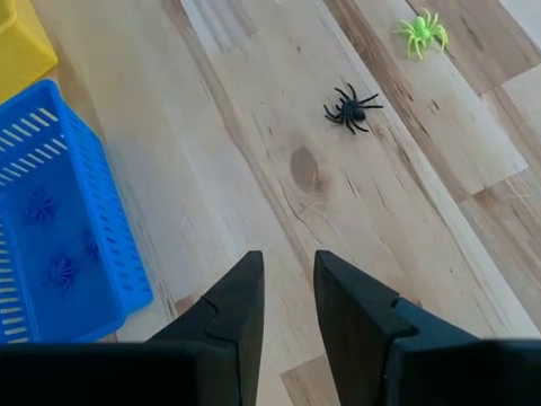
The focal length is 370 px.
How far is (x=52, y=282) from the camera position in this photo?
9.64 inches

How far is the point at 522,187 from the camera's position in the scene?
0.20 meters

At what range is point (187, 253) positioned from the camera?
0.23 meters

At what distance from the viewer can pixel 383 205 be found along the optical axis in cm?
21.6

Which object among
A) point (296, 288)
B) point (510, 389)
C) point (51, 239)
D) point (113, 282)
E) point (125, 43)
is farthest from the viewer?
point (125, 43)

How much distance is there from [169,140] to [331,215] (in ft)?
0.40

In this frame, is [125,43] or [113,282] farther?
[125,43]

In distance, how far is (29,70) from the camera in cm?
27.0

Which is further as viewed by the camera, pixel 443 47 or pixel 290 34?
pixel 290 34

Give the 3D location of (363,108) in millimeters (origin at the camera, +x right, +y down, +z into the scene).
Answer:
(58, -59, 231)

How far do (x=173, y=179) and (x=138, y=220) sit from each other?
0.04 meters

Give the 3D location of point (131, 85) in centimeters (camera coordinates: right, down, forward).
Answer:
(-10.4, -8.8, 26.9)

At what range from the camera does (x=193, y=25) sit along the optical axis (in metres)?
0.27

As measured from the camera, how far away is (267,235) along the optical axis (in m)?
0.23

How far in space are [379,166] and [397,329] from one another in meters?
0.17

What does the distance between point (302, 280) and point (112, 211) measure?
0.402 ft

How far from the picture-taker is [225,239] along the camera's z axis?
23.0 centimetres
